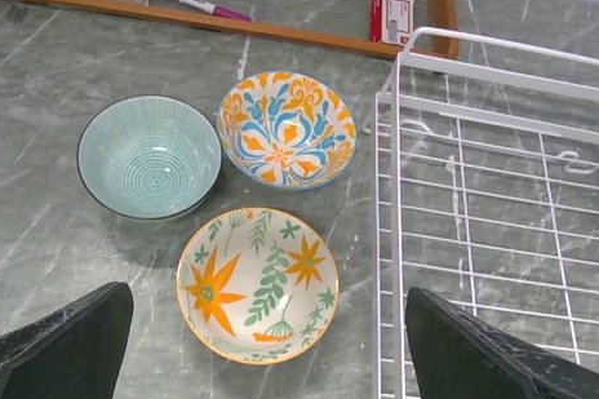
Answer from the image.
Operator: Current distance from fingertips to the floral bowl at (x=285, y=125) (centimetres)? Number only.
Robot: 35.3
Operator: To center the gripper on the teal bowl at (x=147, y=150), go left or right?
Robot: left
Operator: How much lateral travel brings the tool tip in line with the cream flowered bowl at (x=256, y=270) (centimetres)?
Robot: left by 1.6
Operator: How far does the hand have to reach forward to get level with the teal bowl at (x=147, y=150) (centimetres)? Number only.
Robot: 24.4
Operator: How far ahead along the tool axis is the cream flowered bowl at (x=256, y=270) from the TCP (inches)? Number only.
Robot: 6.5
